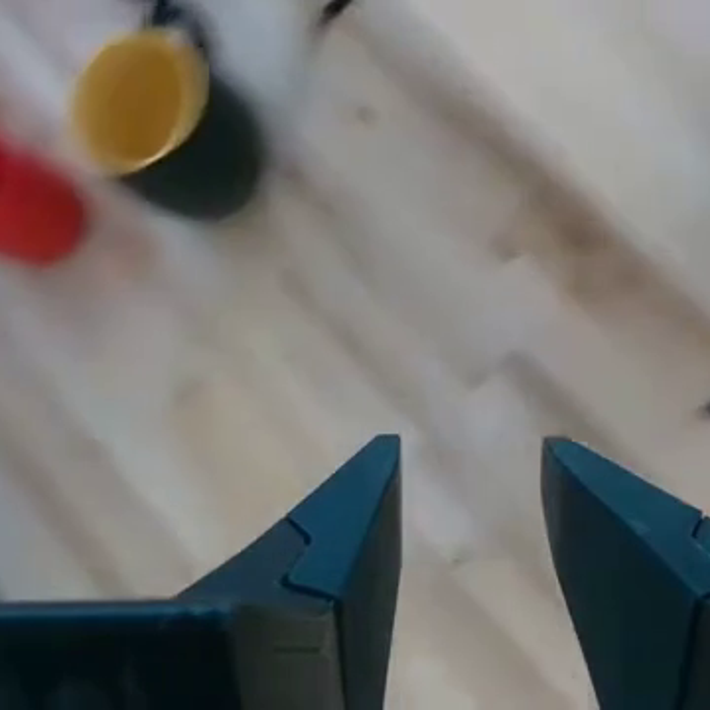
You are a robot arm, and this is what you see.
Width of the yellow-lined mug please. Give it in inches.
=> The width of the yellow-lined mug is 3.4 inches.
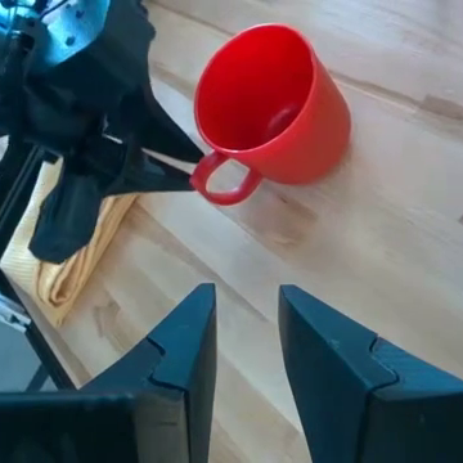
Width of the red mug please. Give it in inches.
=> The width of the red mug is 3.6 inches.
